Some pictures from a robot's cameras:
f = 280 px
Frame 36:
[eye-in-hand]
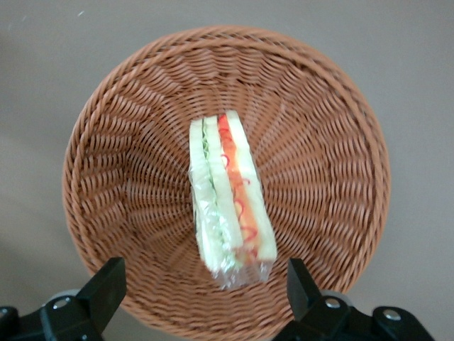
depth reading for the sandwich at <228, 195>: 199 millimeters
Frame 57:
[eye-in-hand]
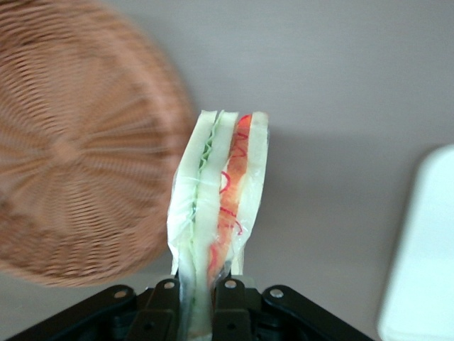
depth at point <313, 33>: 266 millimeters
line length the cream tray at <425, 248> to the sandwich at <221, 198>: 306 millimeters
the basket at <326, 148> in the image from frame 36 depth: 282 millimeters
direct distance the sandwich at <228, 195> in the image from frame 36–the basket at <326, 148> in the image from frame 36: 136 millimeters
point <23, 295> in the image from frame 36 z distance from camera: 321 millimeters
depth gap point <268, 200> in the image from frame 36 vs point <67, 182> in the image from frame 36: 50 millimeters
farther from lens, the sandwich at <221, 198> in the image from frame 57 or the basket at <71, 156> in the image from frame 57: The basket
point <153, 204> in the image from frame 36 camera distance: 289 millimeters
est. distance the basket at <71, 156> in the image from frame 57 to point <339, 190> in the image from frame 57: 302 millimeters
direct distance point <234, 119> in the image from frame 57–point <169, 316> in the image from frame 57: 113 millimeters
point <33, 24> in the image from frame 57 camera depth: 255 millimeters
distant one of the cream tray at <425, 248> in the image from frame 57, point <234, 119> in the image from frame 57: The cream tray at <425, 248> in the image from frame 57
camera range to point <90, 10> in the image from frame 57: 223 millimeters
